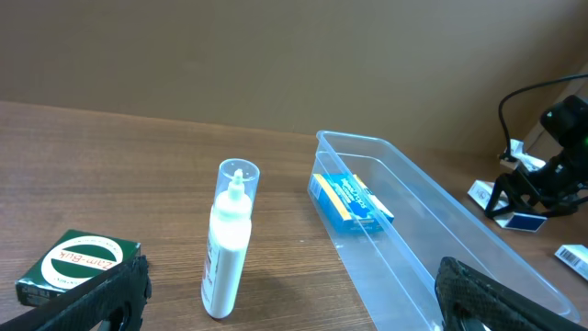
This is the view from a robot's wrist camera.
tool tip to the bottle: 5.0 inches
TCP to the green box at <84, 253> along tool axis: 4.8 inches
the green box left or right of hand: left
the container at <390, 257> lateral offset from the gripper axis: right 3.5 inches
the container at <390, 257> approach depth from the fingertips: 5.4 inches
